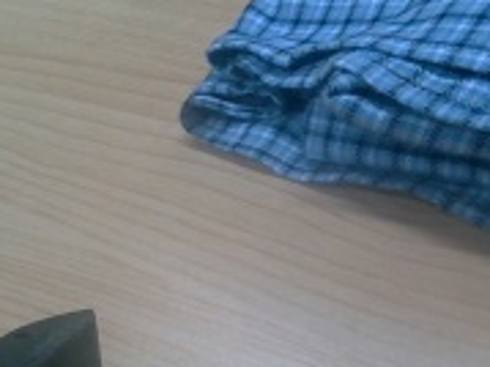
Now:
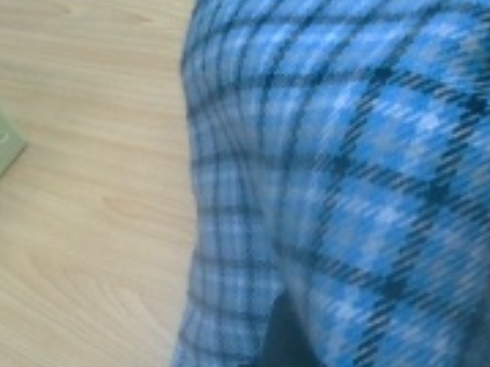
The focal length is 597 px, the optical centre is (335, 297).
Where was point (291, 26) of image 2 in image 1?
out of view
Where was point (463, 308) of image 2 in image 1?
moved
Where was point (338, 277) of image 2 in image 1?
moved
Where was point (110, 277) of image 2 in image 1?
out of view
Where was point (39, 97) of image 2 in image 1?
out of view
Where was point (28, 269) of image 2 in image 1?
out of view
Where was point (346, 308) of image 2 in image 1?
moved
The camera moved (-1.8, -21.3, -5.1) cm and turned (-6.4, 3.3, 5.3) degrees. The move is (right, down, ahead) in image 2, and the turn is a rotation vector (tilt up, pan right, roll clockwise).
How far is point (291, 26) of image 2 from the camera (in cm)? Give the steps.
In image 1: out of view, so can't triangulate
Depth by eye ≈ 9.0 cm
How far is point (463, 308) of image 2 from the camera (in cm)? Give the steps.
In image 1: it moved, so can't triangulate
Depth by eye ≈ 7.0 cm
